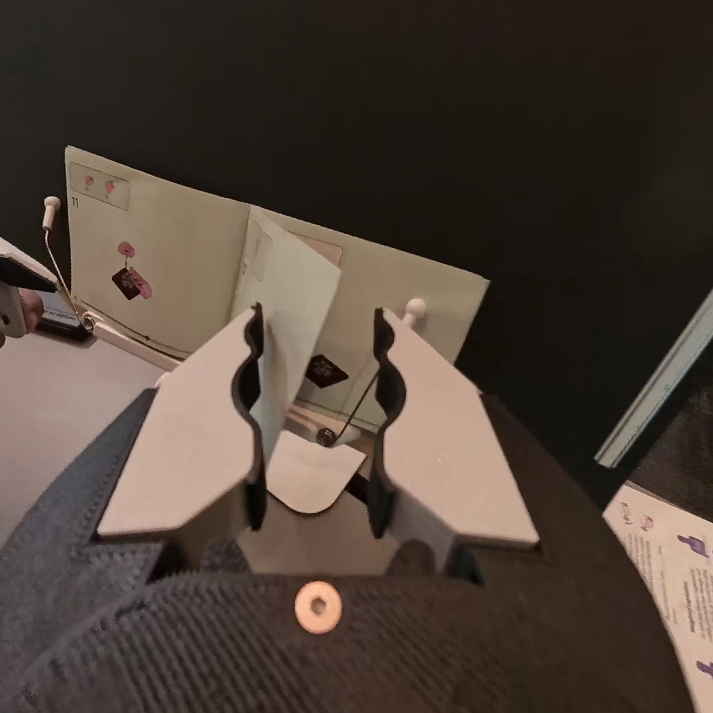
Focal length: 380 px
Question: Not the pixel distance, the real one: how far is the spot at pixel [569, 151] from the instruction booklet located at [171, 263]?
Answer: 212 millimeters.

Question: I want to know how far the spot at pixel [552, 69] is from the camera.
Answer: 152 millimeters.

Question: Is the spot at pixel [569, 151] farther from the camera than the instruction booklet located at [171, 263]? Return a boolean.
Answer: False

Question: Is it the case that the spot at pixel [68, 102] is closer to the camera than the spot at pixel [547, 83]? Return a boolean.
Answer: False

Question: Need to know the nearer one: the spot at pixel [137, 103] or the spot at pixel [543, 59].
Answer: The spot at pixel [543, 59].

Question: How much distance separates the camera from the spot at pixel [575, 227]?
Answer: 167 millimeters.

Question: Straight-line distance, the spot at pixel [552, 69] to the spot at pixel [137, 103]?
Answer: 213 millimeters.

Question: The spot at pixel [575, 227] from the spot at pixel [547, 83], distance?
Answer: 57 millimeters.

